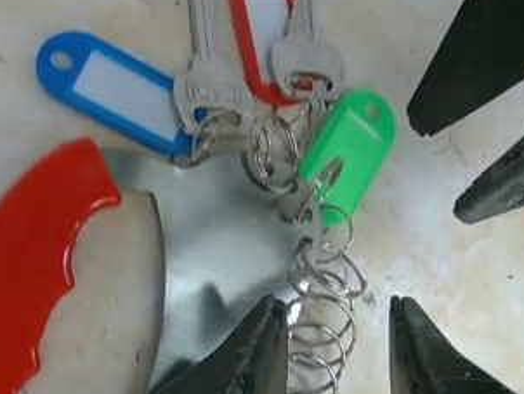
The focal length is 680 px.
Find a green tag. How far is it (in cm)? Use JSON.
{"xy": [358, 132], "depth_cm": 21.3}
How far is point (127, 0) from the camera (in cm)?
19.6
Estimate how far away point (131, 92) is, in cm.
18.9
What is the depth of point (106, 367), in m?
0.177
